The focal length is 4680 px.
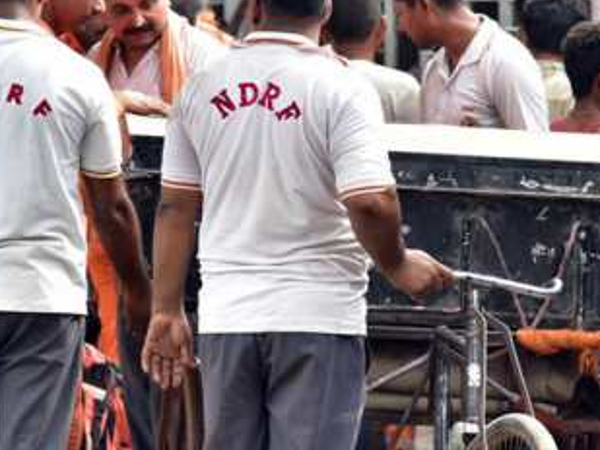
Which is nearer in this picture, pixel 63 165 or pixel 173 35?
pixel 63 165

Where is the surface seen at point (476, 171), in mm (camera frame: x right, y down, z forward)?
(411, -124, 10911)

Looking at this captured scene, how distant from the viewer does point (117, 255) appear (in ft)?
36.2

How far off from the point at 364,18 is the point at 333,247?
363cm

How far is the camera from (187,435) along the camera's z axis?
38.5ft

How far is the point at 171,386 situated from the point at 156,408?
1.26 meters

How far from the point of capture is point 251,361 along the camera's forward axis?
10364 mm

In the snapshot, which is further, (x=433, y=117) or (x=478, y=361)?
(x=433, y=117)

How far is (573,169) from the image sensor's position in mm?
10897

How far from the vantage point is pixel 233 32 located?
21.8m

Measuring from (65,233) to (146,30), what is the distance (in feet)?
11.1

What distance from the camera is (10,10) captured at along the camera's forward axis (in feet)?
36.1

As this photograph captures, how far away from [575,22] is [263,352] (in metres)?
5.32

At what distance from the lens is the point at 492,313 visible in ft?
35.8

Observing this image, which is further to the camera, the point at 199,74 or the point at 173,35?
the point at 173,35

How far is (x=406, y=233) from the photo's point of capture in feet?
35.9

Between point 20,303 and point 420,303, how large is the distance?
954 mm

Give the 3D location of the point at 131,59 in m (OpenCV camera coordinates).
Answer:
(-0.52, -0.51, 14.36)

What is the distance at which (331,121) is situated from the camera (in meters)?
10.1

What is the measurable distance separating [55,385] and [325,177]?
1003 mm

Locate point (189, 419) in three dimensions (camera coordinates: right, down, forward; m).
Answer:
(-0.27, 0.48, 11.53)
